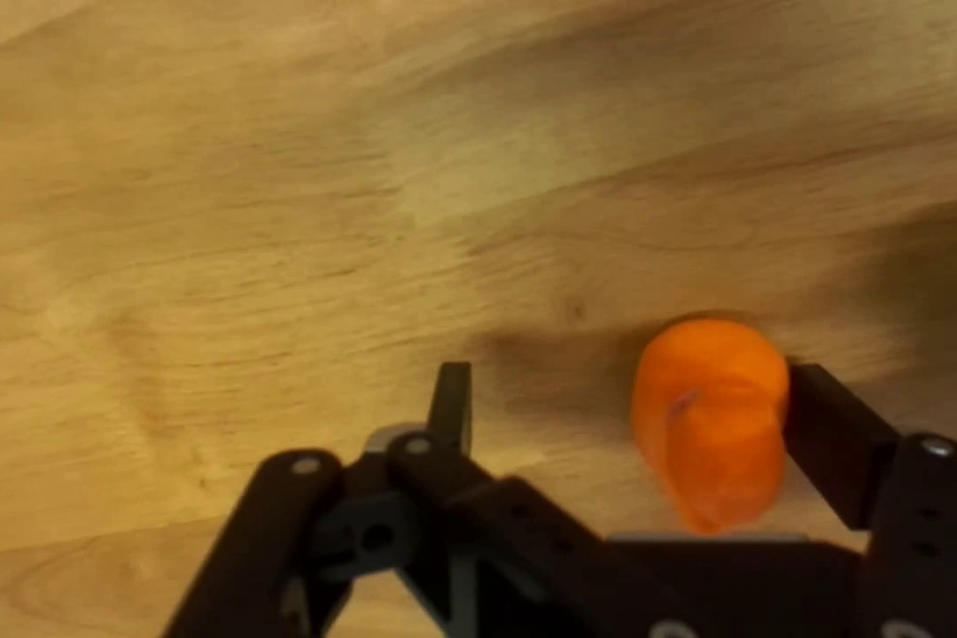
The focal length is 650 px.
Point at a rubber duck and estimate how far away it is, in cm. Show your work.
Pixel: (716, 425)
Edges: (630, 420), (783, 430)
Apparent span = √((783 - 630)² + (430 - 420)²) = 153 px
Physical span ≈ 3.5 cm
Distance = focal length · physical span / apparent span = 650 · 3.5 / 153 = 14.9 cm
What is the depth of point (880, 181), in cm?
14.4
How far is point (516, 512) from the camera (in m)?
0.092
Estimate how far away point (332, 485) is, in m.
0.106
